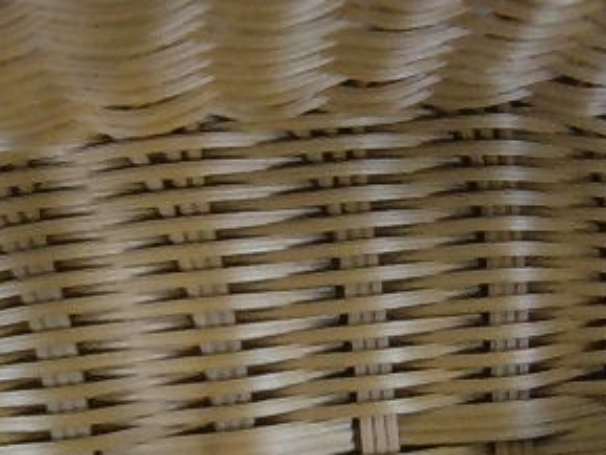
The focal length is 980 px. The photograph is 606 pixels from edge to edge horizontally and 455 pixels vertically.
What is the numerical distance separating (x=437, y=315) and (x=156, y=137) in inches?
2.82

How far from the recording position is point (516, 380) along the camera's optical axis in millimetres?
218

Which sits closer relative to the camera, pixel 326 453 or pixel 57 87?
pixel 57 87

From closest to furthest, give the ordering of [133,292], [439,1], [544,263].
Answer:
[439,1] < [133,292] < [544,263]

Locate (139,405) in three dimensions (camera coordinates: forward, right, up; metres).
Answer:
(0.202, -0.034, -0.037)

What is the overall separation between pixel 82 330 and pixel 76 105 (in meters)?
0.04

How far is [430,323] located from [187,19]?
0.279 feet

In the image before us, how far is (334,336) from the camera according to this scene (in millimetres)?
209

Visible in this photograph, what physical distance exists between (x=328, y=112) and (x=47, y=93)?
60 millimetres

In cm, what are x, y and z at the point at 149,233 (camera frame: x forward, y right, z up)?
(20.1, -3.2, -0.1)

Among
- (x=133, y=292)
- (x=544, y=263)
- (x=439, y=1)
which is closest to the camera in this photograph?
(x=439, y=1)

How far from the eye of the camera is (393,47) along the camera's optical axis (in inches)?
7.57

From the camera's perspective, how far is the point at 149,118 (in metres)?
0.20

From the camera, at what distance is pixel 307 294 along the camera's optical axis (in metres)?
0.21

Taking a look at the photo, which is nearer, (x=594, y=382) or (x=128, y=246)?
(x=128, y=246)

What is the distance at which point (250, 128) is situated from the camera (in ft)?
0.69

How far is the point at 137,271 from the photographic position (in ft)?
0.66

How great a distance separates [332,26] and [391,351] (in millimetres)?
70

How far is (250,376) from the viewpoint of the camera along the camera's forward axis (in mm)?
207

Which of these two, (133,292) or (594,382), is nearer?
(133,292)

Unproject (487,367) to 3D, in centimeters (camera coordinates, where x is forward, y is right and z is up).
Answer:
(21.9, 4.1, -3.1)

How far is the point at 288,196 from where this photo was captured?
0.21 metres

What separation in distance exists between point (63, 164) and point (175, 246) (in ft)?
0.09
